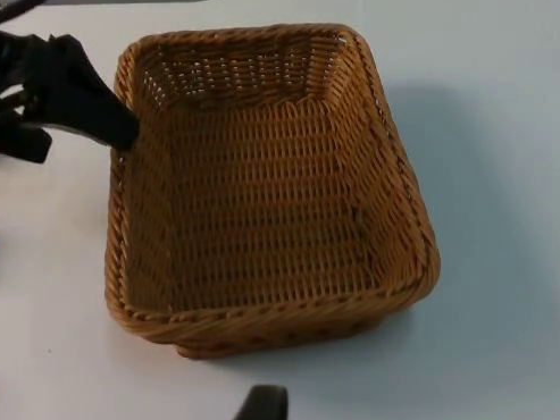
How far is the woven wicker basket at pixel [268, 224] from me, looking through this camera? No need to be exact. about 50 cm
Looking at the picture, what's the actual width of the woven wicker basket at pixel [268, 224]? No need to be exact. about 19 cm
